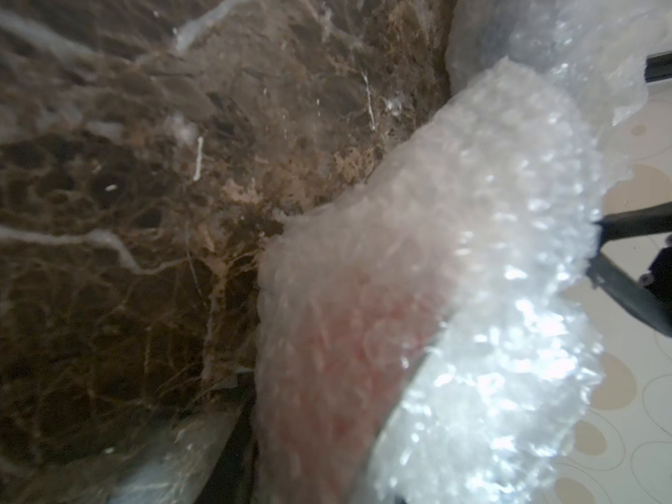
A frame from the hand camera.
1. Move the jaws to point at the bubble wrap at (584, 43): how far each way? A rough figure will do.
right 13 cm, then up 11 cm
2. I need the approach-axis distance from the fingertips to the bubble wrap at (584, 43). A rough figure will do.
9 cm
